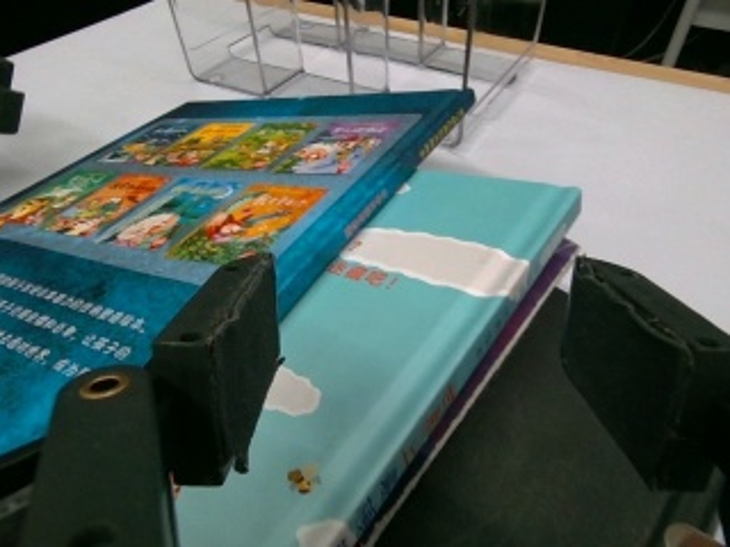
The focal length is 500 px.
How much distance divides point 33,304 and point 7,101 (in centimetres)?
15.2

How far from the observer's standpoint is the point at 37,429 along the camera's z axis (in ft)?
0.383

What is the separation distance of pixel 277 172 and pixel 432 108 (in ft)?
0.260

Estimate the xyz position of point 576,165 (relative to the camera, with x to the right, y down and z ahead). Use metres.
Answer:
(0.130, -0.067, 0.300)

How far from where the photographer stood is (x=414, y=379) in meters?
0.120

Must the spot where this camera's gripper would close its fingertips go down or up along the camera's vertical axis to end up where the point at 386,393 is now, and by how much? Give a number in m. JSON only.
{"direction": "down", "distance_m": 0.022}

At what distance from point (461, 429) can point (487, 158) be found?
0.680 feet

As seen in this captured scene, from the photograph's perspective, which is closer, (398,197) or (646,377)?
(646,377)

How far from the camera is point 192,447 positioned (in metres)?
0.071

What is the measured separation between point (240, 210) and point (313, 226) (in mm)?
40

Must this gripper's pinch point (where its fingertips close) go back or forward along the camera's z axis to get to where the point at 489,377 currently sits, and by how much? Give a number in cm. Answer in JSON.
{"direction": "forward", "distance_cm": 3.8}

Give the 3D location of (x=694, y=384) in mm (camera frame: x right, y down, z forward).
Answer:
(45, 15, 66)

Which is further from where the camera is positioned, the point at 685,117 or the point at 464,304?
the point at 685,117

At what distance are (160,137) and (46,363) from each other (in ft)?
0.582

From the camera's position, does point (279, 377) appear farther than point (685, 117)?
No

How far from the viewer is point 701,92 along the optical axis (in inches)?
14.06

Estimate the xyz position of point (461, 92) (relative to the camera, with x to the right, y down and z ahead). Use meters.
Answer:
(0.048, -0.088, 0.240)

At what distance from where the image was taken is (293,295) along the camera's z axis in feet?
0.504

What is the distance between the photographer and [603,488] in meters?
0.132

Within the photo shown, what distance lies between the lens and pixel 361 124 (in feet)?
0.782

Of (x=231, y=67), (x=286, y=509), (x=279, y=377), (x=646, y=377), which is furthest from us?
(x=231, y=67)

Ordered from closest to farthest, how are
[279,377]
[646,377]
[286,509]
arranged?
[646,377]
[286,509]
[279,377]

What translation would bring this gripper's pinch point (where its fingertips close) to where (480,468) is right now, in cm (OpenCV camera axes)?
(2.0, 4.8, 2.6)

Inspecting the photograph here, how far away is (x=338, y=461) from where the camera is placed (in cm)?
10.8

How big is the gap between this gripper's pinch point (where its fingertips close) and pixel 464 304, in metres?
0.029

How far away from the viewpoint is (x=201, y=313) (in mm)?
75

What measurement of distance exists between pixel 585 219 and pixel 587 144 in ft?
0.256
